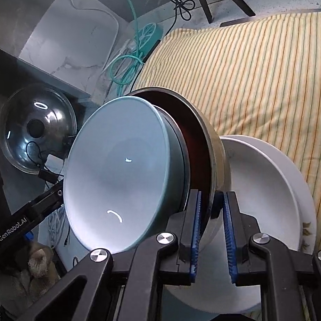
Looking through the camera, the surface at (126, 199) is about 5.3 in away.
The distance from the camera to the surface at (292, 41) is 8.4 in.
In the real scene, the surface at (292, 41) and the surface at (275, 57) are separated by 1.4 in, point to point.
